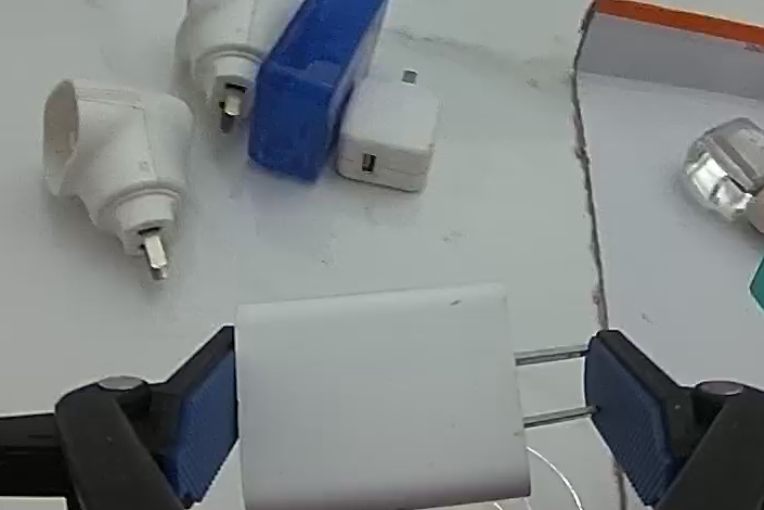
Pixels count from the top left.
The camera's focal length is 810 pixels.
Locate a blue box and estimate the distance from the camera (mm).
[320, 73], 316 millimetres
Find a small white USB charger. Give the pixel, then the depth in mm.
[385, 138], 338 millimetres
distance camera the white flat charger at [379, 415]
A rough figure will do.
129 millimetres
